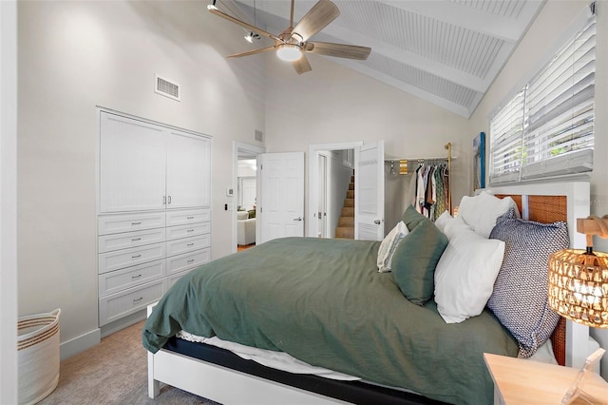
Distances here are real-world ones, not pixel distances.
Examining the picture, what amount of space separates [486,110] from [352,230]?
329 centimetres

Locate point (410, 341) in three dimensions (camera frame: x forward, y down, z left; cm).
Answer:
(113, 57, -44)

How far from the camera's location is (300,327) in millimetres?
1290

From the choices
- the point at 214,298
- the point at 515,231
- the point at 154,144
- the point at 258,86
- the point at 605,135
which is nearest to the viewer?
the point at 605,135

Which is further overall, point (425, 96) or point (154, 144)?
point (425, 96)

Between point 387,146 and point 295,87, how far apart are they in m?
1.90

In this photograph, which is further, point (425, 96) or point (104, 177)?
point (425, 96)

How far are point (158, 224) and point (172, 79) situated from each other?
5.44 feet

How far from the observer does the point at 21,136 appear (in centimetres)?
191

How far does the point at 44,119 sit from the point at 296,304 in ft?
7.58

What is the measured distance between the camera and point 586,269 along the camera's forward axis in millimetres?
716

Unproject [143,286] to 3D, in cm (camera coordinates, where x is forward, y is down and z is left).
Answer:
(281, 86, 164)

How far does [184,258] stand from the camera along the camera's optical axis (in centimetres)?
333

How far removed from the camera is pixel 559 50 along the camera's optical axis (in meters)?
1.34

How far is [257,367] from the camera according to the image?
143 centimetres

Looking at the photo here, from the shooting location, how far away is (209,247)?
147 inches

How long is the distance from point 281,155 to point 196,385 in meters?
3.72

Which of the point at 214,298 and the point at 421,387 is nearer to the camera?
the point at 421,387

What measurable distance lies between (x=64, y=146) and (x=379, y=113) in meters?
3.83

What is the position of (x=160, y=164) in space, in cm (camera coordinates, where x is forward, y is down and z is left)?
(300, -41, 158)

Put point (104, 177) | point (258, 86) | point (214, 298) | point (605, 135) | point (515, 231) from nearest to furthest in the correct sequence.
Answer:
1. point (605, 135)
2. point (515, 231)
3. point (214, 298)
4. point (104, 177)
5. point (258, 86)

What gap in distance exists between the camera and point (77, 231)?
225 cm

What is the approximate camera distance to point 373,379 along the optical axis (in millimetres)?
1183
